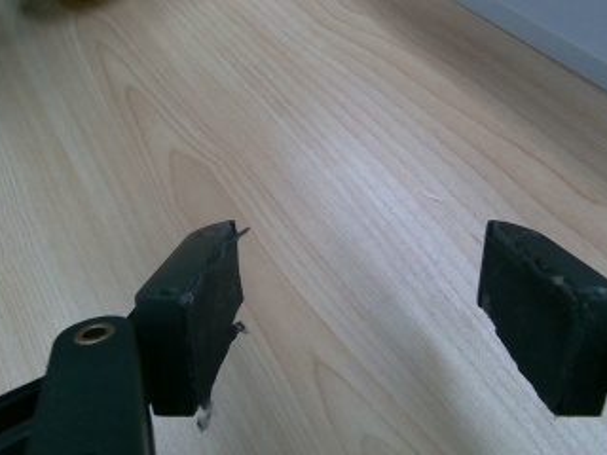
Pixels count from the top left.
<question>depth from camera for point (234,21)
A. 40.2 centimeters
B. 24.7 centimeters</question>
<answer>B.</answer>
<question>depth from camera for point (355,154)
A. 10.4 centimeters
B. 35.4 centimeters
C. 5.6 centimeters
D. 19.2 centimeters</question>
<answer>D.</answer>
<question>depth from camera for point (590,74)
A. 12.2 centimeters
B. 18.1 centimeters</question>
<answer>B.</answer>
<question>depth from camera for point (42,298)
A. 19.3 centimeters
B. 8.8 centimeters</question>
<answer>A.</answer>
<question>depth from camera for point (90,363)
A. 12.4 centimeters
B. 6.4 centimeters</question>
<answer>B.</answer>
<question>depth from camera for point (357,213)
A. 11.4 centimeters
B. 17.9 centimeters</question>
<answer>B.</answer>
